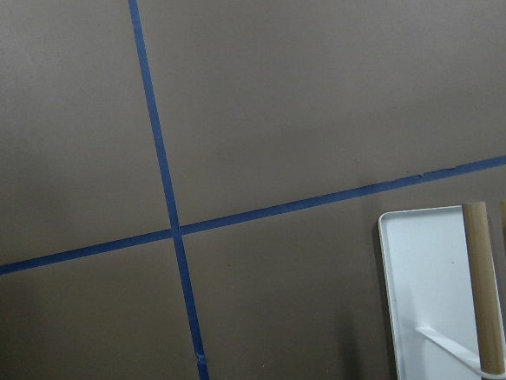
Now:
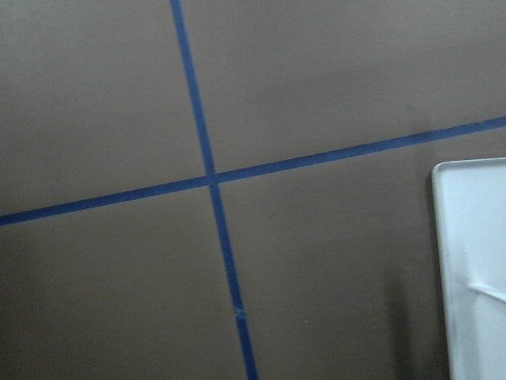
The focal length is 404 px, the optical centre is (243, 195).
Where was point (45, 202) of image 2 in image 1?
[22, 254]
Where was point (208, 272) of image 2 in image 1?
[172, 319]
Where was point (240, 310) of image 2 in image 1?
[202, 355]
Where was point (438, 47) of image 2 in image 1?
[379, 108]
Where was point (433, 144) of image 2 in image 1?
[378, 196]
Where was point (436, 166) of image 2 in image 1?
[381, 216]
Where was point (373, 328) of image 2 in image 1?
[328, 371]
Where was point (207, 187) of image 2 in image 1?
[172, 239]
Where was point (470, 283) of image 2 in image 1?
[417, 327]
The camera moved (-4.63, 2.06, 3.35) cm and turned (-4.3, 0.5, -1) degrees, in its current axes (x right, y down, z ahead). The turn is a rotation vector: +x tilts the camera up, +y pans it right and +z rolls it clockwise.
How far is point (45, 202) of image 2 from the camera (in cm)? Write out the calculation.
Same point in image 1: (22, 254)
Lens distortion: small
Without the rotation = (22, 254) rotated by (4.3, -0.5, 1) degrees = (18, 220)
Parallax in x = 18 - 45 = -27 px
Pixels from centre = 18 - 243 = -225 px
Depth = (focal length * move right - pixels from centre * move ahead) / parallax = (404 * (-4.63) - (-225) * 3.35) / (-27) = (-1870.52 - (-753.75)) / (-27) = -1116.77 / (-27) = 41.4 cm
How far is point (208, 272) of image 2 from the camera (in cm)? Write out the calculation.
Same point in image 1: (172, 319)
Lens distortion: small
Without the rotation = (172, 319) rotated by (4.3, -0.5, 1) degrees = (168, 285)
Parallax in x = 168 - 208 = -40 px
Pixels from centre = 168 - 243 = -75 px
Depth = (focal length * move right - pixels from centre * move ahead) / parallax = (404 * (-4.63) - (-75) * 3.35) / (-40) = (-1870.52 - (-251.25)) / (-40) = -1619.27 / (-40) = 40.5 cm
